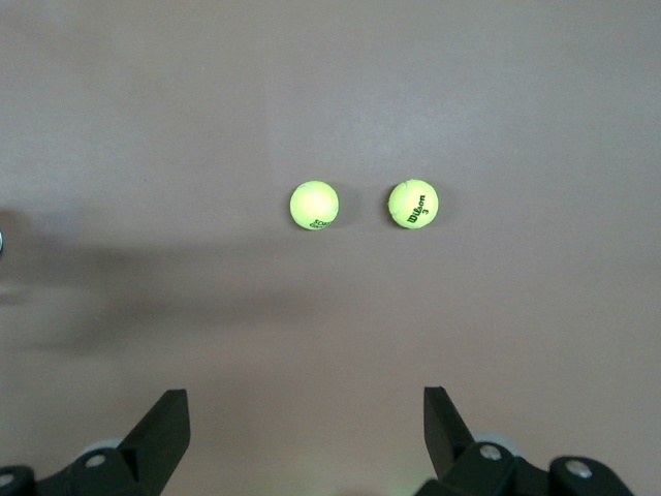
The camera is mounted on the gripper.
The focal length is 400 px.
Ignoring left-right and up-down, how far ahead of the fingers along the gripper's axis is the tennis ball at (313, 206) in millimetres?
About 380 mm.
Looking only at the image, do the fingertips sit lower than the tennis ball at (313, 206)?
Yes.
